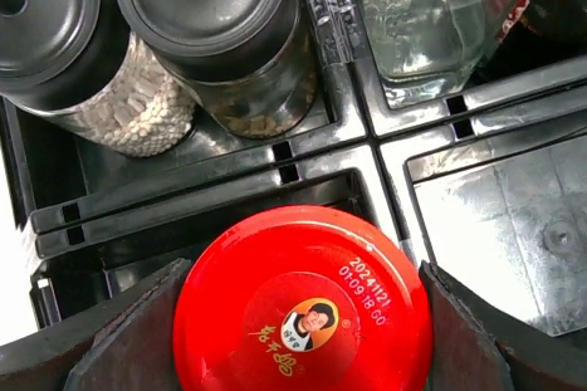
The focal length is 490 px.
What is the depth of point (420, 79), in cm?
20.1
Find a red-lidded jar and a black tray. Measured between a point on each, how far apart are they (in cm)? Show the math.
Red-lidded jar: at (303, 330), depth ≈ 11.8 cm
Black tray: at (68, 180), depth ≈ 26.2 cm
Offset across the image ≈ 14.1 cm
Depth offset = 26.2 - 11.8 = 14.4 cm
Distance = sqrt(offset across the image^2 + depth offset^2) = sqrt(14.1^2 + 14.4^2) = 20.2 cm
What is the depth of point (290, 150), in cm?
19.4
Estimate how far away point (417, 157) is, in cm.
19.2
